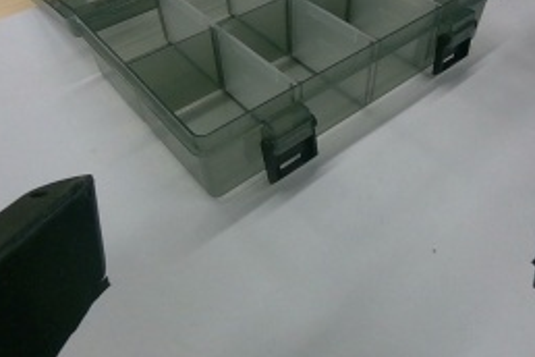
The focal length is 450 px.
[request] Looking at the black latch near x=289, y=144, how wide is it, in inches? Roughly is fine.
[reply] 1
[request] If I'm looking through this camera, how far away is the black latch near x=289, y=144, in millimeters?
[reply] 193
